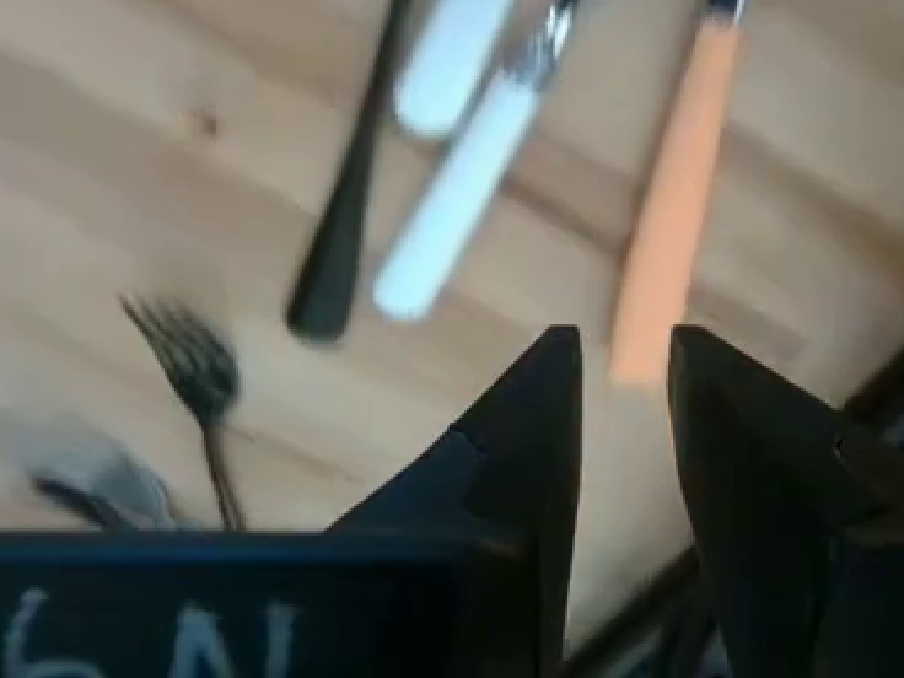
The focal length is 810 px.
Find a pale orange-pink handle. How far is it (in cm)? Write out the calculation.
Position in the image: (654, 288)
Edge pixels: (647, 193), (707, 207)
Size in pixels = √((707 - 647)² + (207 - 193)²) = 62 px
Actual size ≈ 1.7 cm
Depth = focal length × actual size / size in pixels = 810 × 1.7 / 62 = 22.2 cm
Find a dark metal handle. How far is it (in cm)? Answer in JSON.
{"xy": [327, 281], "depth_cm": 23.8}
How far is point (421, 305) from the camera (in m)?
0.237
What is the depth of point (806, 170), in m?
0.213
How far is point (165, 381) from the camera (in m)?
0.263
